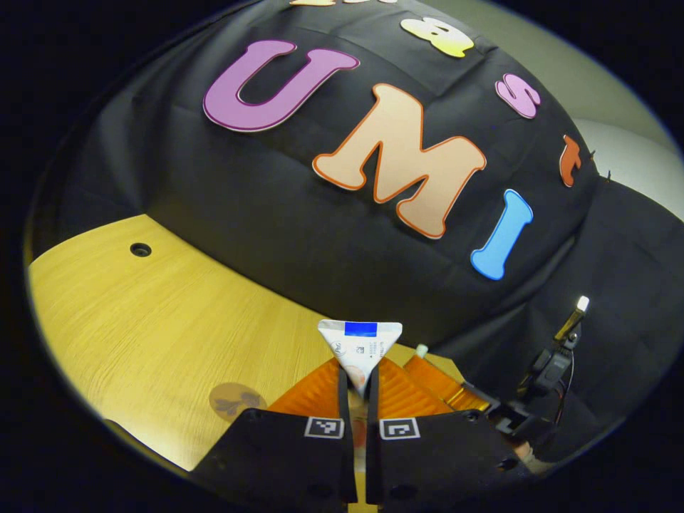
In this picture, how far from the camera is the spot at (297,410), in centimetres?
7.7cm
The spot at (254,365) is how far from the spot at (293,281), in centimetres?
25.3cm
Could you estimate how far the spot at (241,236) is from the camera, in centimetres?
47.3cm
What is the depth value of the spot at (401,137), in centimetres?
39.7cm
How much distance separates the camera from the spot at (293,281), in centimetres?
52.5cm
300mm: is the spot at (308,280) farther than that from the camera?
Yes
